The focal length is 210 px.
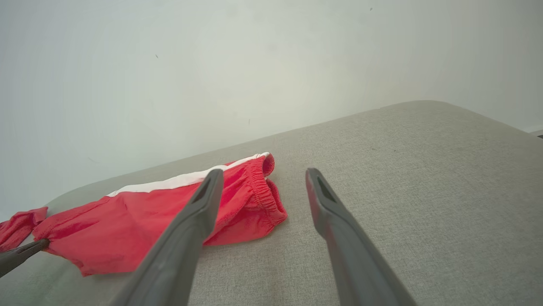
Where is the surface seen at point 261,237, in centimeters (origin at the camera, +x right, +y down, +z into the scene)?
(-0.9, 9.1, 22.2)

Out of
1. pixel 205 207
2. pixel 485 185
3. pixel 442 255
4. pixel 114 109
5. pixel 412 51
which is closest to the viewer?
pixel 205 207

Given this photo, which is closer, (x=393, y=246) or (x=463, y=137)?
(x=393, y=246)

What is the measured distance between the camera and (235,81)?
0.576 meters

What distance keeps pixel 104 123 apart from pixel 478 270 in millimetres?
851

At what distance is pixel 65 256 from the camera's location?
225 millimetres

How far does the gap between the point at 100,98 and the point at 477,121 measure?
0.886 metres

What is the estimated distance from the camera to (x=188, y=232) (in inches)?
2.80

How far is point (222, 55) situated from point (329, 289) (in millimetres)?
555

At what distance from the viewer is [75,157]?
0.686 m

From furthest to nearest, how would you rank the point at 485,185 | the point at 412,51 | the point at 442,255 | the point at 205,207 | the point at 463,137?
the point at 412,51 → the point at 463,137 → the point at 485,185 → the point at 442,255 → the point at 205,207

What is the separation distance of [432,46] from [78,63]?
963mm

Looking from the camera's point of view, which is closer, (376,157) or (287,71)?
(376,157)

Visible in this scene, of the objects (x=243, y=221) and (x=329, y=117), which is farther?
(x=329, y=117)

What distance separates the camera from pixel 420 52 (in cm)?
53.4

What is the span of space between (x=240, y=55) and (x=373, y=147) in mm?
412

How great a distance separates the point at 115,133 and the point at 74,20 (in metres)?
0.317

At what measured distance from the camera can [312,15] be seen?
50.2 centimetres

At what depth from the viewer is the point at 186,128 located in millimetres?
640

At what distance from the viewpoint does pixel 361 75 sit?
0.565 meters

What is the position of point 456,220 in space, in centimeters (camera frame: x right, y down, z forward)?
(17.3, 6.3, 18.5)

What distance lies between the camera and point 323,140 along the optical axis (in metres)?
0.376

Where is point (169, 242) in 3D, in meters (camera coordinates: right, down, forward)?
(-0.032, 0.029, 0.066)
